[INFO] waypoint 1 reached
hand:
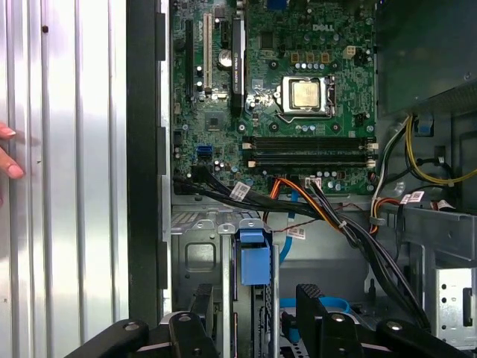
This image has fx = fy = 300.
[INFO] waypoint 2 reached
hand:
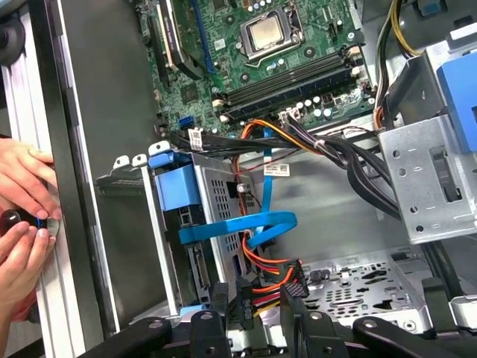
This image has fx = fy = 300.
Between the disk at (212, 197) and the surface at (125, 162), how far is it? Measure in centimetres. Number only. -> 6.9
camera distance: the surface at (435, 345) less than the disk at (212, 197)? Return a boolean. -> true
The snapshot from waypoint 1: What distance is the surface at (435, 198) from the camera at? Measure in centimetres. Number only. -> 36.7
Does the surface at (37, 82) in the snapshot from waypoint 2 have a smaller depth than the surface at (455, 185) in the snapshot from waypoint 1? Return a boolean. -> false
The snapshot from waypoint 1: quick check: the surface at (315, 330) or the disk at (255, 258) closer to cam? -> surface at (315, 330)
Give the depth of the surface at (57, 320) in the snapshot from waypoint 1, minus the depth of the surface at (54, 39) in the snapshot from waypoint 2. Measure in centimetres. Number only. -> 12.8
